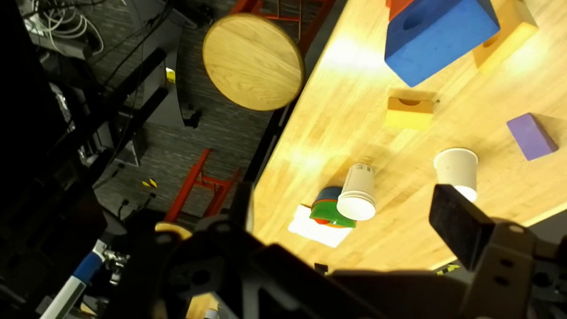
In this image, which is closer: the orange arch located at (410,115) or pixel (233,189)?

The orange arch located at (410,115)

